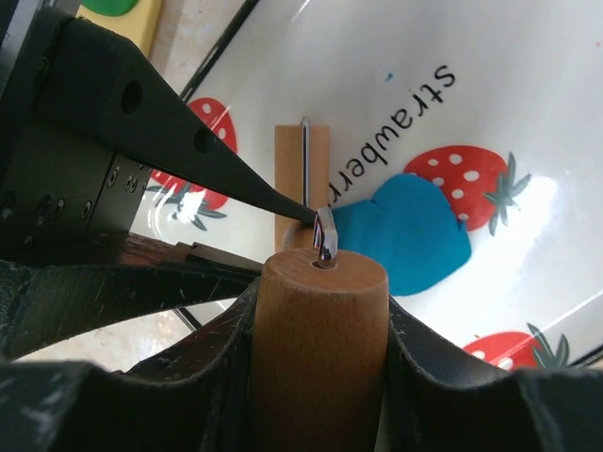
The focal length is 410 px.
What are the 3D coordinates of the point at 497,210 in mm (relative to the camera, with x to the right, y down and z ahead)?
(106, -8, 213)

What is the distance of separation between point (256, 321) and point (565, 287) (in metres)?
0.195

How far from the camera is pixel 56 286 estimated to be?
0.094 m

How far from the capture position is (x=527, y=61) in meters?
0.192

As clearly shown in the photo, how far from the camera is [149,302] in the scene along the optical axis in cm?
12.7

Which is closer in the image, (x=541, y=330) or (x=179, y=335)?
(x=541, y=330)

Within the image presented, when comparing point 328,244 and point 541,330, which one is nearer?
point 328,244

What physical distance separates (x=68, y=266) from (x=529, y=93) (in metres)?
0.208

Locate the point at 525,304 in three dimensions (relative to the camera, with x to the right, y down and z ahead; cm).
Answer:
(12.6, 4.4, 21.9)

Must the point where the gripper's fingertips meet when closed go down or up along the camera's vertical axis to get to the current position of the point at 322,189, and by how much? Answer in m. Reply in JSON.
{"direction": "up", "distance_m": 0.039}

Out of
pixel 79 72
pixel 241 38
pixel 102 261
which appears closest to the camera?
pixel 79 72

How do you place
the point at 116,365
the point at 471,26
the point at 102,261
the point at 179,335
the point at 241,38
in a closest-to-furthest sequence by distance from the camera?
the point at 102,261, the point at 471,26, the point at 241,38, the point at 179,335, the point at 116,365

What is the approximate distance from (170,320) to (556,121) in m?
0.286

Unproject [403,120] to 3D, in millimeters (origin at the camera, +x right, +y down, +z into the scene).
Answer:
(56, -58, 219)

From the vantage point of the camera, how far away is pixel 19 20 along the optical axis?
0.083m

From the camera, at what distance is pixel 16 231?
0.095 m

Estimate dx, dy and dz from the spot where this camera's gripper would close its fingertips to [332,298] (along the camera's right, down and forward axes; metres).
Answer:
(-0.001, -0.007, -0.070)

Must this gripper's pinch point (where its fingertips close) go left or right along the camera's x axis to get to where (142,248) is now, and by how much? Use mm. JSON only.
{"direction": "left", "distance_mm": 61}

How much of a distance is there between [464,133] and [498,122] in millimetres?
18

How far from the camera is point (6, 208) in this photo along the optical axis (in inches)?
3.48

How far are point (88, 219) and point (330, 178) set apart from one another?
0.142 metres

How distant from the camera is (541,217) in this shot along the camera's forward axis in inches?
8.11

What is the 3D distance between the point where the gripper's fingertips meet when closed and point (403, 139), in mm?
112

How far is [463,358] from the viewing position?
7.5cm

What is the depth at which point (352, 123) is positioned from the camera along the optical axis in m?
0.230

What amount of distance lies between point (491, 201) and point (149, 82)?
0.594 feet

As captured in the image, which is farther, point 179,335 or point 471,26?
point 179,335
